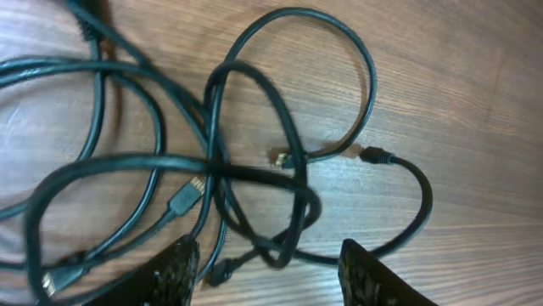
For this image, determine the depth of pixel (455, 279).
[1] 0.35m
[2] 0.23m
[3] 0.52m
[4] 0.77m
[1] 0.35m
For this image, determine the depth of pixel (497, 240).
[1] 0.38m
[2] 0.22m
[1] 0.38m
For this image, determine the depth of pixel (365, 106).
[1] 0.38m
[2] 0.57m
[3] 0.17m
[4] 0.25m
[4] 0.25m
